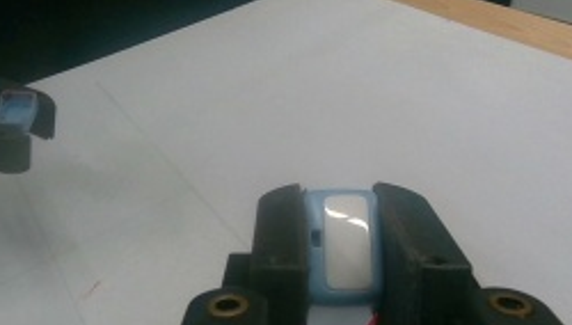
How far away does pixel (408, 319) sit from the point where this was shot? It's 7.5 centimeters away.
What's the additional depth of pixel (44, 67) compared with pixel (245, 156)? 17.8 centimeters more distance.
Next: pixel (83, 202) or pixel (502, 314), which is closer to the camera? pixel (502, 314)
